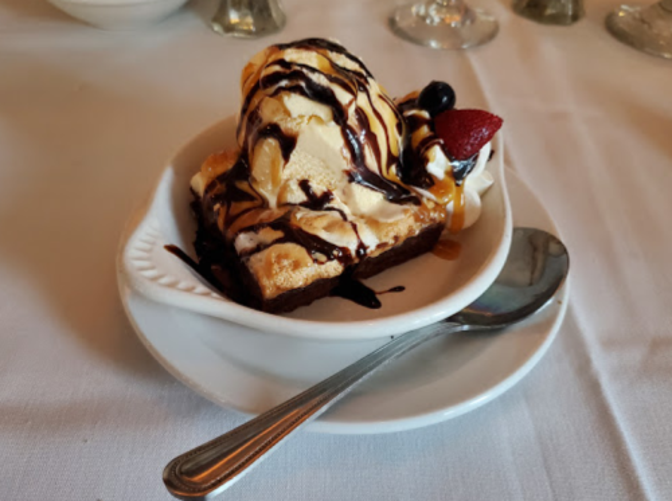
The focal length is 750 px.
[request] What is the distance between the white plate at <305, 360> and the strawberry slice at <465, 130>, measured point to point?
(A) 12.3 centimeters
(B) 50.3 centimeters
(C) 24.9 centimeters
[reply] (A)
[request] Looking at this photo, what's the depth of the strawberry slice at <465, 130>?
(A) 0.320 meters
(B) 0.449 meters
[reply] (A)
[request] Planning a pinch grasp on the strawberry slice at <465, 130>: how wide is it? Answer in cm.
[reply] 2.0 centimeters.
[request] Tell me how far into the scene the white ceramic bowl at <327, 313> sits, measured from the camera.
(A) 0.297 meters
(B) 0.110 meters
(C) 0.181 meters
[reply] (A)
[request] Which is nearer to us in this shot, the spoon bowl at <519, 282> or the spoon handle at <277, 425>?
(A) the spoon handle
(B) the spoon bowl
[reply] (A)
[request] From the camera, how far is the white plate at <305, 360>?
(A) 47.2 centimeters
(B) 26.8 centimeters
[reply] (B)
